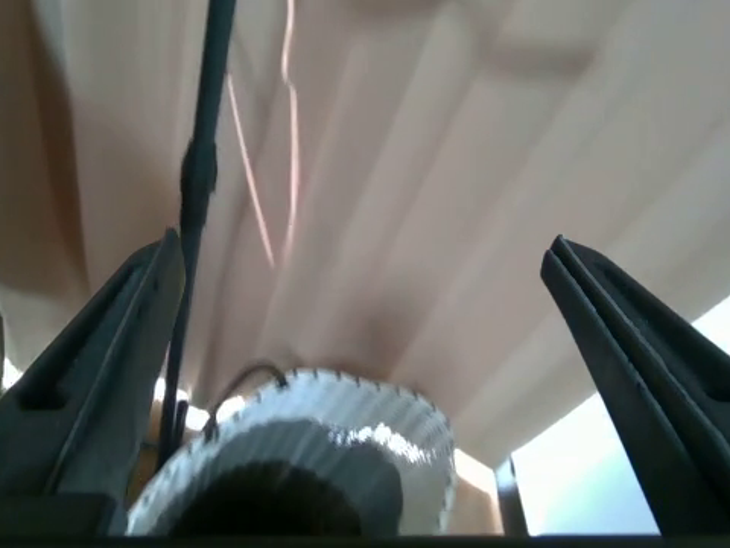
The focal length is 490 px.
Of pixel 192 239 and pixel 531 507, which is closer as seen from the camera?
pixel 192 239

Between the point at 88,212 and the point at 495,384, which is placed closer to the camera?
the point at 88,212

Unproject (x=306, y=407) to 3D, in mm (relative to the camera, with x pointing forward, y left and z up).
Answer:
(825, 101, -226)

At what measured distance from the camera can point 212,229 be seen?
721mm

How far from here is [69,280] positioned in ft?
2.779

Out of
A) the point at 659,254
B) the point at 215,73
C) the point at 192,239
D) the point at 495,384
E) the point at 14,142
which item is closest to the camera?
the point at 215,73

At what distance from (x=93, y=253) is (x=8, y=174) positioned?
160 millimetres

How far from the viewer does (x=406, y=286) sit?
0.835m

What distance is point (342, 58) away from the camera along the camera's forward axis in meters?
0.550

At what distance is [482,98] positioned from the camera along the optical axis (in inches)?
23.46

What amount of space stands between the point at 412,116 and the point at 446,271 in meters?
0.291

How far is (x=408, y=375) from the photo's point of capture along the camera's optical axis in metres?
1.036

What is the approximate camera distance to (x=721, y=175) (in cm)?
69.0

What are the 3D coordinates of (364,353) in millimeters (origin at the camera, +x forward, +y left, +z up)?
(974, 4, -159)

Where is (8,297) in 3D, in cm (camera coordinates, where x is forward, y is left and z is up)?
(83.5, 64.6, -4.3)

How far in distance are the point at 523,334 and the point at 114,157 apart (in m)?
0.759

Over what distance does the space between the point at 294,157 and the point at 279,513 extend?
0.711 m

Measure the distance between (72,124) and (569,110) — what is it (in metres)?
0.604

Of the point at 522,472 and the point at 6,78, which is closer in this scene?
the point at 6,78

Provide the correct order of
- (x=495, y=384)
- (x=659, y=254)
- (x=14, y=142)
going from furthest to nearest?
(x=495, y=384) > (x=659, y=254) > (x=14, y=142)

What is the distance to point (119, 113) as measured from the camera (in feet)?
1.895

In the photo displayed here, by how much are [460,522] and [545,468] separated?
0.239 m

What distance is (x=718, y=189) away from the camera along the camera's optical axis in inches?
27.87
